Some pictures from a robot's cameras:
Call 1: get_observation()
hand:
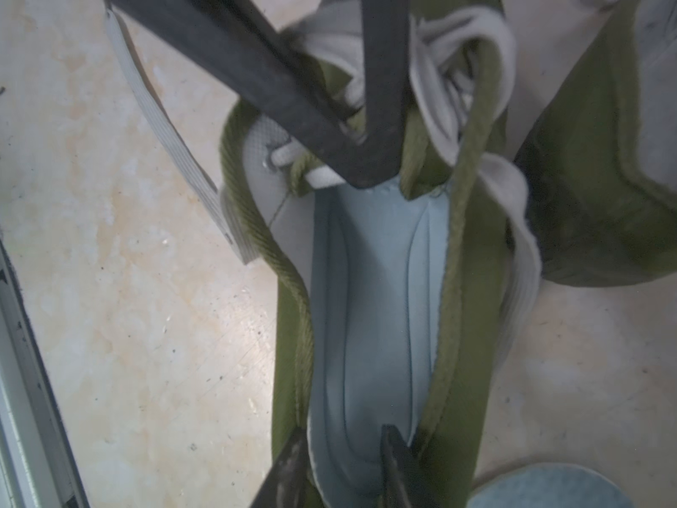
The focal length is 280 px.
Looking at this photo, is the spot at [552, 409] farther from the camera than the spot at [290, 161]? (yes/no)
yes
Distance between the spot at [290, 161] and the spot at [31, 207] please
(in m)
approx. 0.233 meters
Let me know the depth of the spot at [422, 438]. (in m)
approx. 0.075 meters
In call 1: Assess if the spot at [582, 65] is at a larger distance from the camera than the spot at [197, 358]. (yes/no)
no
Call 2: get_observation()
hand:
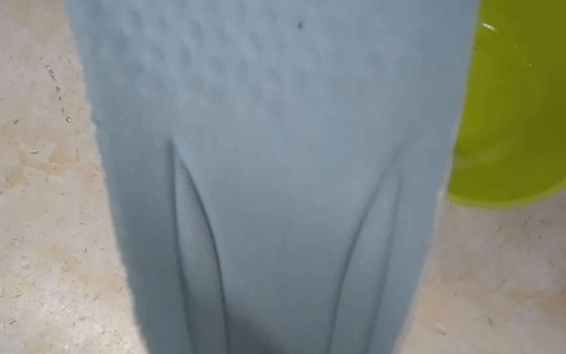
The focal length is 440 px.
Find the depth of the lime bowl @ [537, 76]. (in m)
approx. 0.231 meters
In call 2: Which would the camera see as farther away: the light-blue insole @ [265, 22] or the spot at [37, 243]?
the spot at [37, 243]
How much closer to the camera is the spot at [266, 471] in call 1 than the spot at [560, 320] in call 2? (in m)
0.099 meters
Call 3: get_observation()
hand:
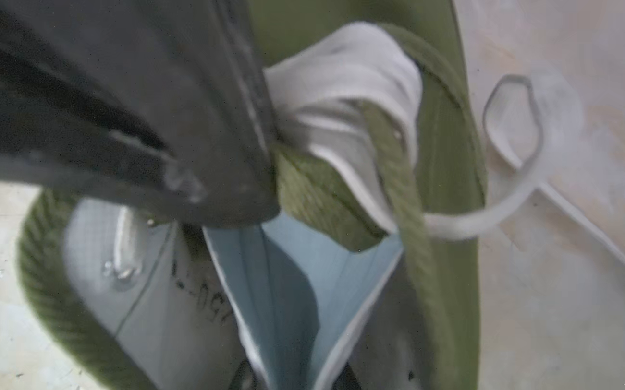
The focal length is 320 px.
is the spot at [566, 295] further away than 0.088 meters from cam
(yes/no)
yes
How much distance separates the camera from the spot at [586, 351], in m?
approx. 0.149 meters
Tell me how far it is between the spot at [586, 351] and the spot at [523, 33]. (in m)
approx. 0.132 meters
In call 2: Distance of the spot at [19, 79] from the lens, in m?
approx. 0.258 meters
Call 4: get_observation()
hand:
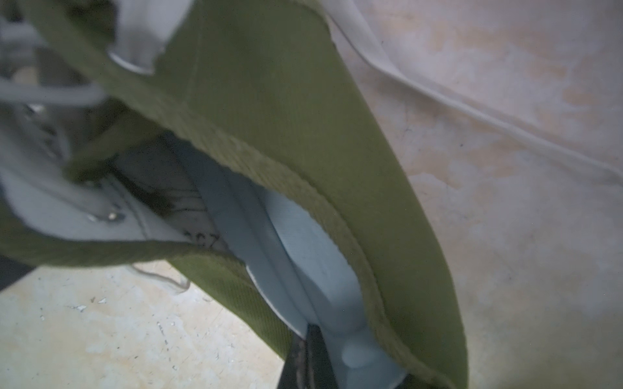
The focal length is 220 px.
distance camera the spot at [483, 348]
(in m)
approx. 0.114 meters
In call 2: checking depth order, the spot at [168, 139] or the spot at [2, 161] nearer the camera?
the spot at [168, 139]
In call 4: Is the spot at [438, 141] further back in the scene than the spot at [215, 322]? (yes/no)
no
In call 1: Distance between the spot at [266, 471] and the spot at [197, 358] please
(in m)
approx. 0.069 meters
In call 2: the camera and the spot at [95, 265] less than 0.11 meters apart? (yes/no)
no
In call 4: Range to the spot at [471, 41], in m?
approx. 0.098 meters
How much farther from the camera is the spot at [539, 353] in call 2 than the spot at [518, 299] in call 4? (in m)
0.137 meters
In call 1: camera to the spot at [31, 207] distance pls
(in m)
approx. 0.208 meters
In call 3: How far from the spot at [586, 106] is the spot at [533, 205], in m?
approx. 0.046 meters
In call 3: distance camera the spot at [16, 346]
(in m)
approx. 0.148 meters
